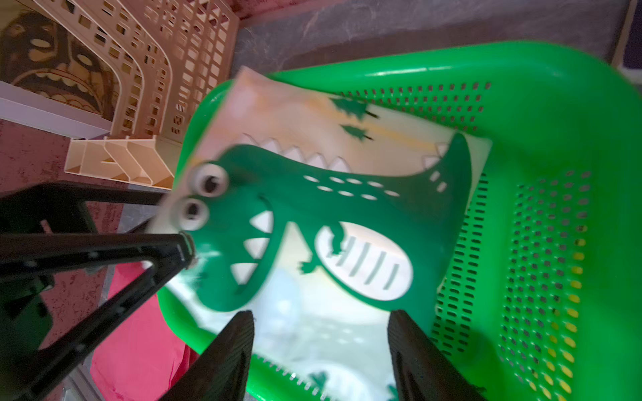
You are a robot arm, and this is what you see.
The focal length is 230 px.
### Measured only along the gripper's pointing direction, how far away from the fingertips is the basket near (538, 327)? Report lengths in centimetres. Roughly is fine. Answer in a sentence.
In the pointing direction, the distance still to close between the jaws and the basket near (538, 327) is 3 cm.

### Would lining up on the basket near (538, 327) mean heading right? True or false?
True.

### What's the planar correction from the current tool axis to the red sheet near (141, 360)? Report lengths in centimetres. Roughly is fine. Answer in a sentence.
The in-plane displacement from the gripper axis to the red sheet near (141, 360) amounts to 27 cm left and 28 cm down.

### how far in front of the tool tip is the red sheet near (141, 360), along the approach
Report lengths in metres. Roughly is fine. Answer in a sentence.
In the gripper's forward direction, the gap from the tips to the red sheet near (141, 360) measures 0.14 m.

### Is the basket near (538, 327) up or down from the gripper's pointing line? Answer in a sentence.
For pointing at the basket near (538, 327), the required vertical shift in the end effector's frame is down.

